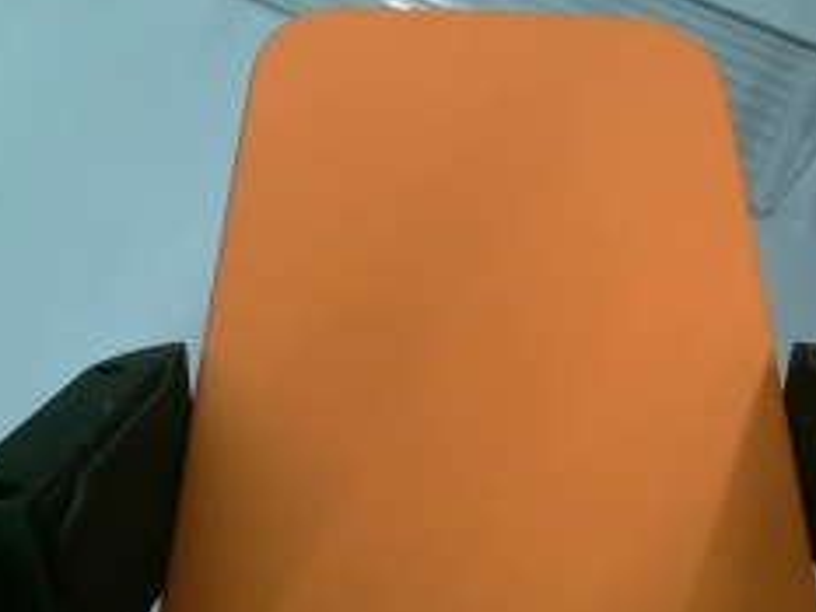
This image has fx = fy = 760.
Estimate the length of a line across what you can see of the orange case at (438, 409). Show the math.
Physical size ≈ 6.8 cm
Opposite edges: (197, 409), (782, 409)
Apparent size = 782 − 197 = 585 px
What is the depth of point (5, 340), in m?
0.251
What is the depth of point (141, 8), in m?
0.309
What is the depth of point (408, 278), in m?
0.094
